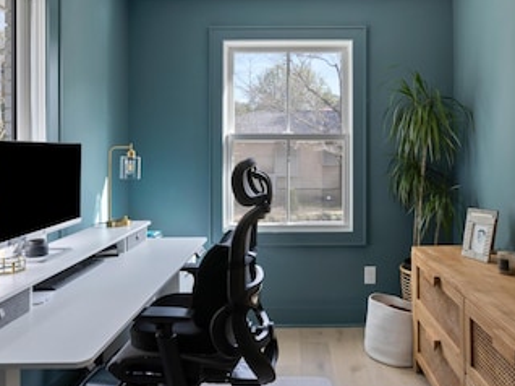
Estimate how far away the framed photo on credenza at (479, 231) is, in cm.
249.6
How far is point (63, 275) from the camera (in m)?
2.018
